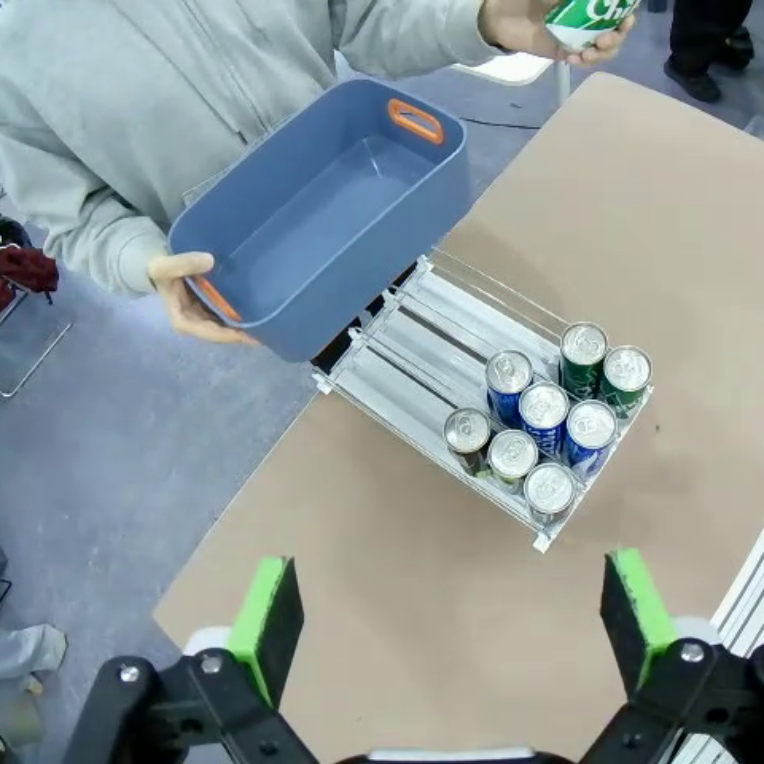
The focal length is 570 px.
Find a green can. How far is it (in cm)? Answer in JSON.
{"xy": [626, 366], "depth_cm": 58.4}
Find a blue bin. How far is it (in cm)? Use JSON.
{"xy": [311, 226], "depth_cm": 65.1}
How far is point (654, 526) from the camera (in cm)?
65.6
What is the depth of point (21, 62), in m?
0.406
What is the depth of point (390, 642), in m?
0.652
